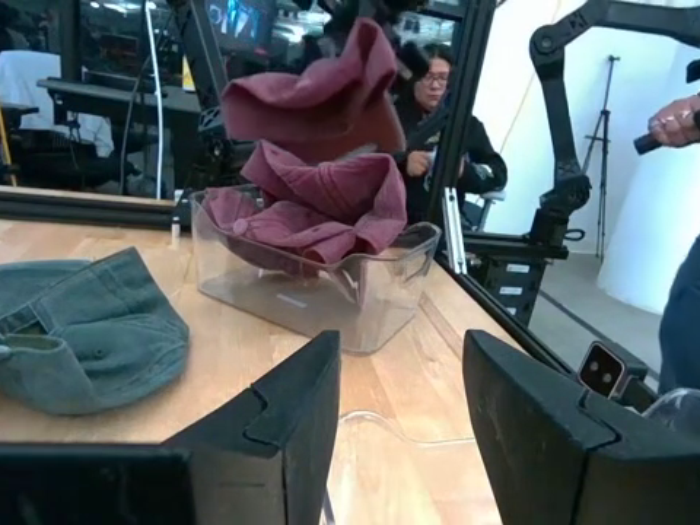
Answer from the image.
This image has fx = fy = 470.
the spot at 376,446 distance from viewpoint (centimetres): 35
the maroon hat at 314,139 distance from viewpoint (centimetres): 52
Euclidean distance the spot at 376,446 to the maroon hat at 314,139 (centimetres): 33
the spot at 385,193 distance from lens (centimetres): 46
